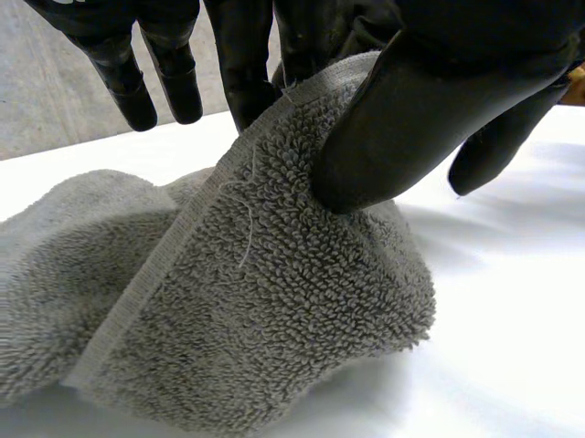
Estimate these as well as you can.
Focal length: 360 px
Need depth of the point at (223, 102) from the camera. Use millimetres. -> ~812mm
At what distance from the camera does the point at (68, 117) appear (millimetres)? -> ~630mm
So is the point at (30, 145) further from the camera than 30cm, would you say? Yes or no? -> yes
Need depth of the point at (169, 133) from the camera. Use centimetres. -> ~66.5cm
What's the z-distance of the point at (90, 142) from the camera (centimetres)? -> ~64.9cm
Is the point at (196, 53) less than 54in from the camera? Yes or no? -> yes
